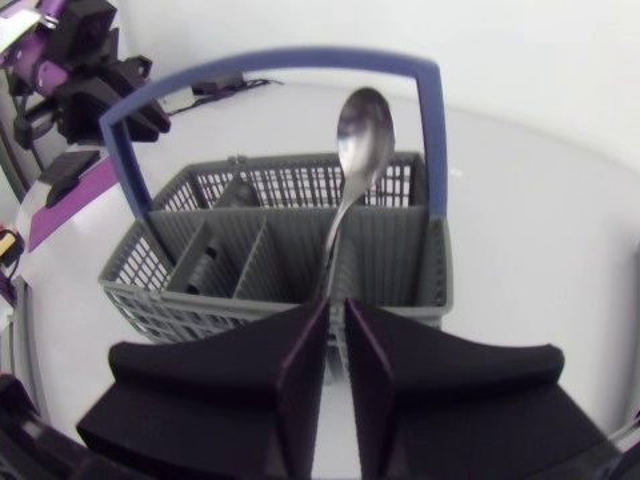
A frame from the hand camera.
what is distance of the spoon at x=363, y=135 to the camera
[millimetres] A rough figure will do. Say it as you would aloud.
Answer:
one hundred seventy-four millimetres
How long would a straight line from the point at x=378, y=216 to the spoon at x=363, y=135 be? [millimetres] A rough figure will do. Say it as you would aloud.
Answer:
fifty-one millimetres
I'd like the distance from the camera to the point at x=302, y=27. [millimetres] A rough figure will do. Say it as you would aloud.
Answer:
seven hundred twenty-five millimetres
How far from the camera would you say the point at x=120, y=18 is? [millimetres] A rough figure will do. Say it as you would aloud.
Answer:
one thousand six hundred twelve millimetres
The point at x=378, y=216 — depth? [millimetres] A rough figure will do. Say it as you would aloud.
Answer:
one hundred eighty-five millimetres
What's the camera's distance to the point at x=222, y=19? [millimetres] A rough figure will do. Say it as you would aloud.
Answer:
nine hundred twelve millimetres
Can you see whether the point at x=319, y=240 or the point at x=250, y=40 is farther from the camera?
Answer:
the point at x=250, y=40
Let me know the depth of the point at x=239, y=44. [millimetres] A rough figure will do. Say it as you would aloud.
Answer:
nine hundred forty-five millimetres
